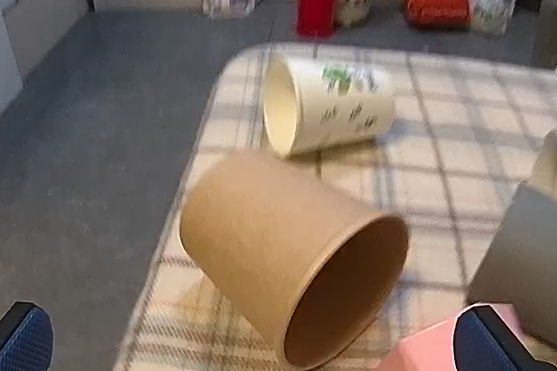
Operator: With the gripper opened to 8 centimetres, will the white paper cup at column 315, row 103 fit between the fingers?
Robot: Yes.
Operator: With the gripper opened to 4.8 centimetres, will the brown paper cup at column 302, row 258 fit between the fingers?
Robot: No.
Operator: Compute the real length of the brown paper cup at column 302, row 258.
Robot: ~11.8 centimetres.
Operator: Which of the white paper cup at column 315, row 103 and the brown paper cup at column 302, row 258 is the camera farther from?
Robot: The white paper cup.
